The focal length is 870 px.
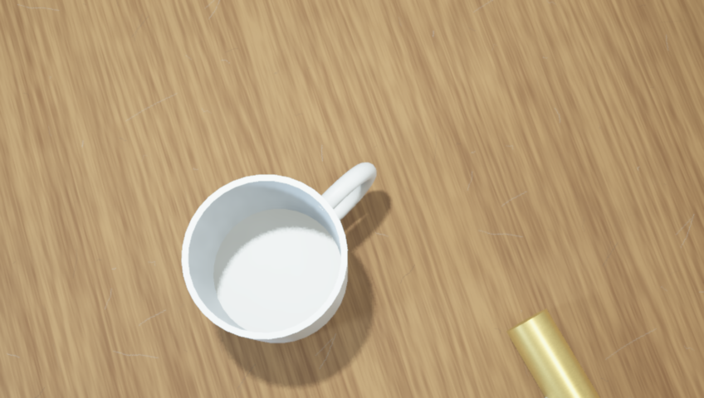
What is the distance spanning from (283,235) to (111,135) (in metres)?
0.12

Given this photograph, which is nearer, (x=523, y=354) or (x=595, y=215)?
(x=523, y=354)

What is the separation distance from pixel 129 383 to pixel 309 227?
0.14m

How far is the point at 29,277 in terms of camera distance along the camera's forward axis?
20.43 inches

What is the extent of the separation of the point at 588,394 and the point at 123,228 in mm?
288

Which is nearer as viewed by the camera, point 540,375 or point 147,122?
point 540,375

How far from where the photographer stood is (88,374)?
50.8 centimetres

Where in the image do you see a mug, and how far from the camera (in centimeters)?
(271, 254), 51.8 centimeters

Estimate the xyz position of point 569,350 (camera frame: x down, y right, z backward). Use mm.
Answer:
(86, 123, -491)

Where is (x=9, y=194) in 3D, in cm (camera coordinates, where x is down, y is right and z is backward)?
(-0.3, -20.9, -52.8)

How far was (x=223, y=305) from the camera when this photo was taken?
512 millimetres

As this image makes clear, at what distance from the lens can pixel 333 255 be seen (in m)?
0.52

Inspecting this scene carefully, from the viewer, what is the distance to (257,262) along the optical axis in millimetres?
517

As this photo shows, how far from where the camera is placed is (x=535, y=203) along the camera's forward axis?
0.53 meters

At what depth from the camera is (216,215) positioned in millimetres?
466

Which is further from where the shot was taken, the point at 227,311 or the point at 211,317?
the point at 227,311

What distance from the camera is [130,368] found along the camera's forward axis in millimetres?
509

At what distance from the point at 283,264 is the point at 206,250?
0.174 feet
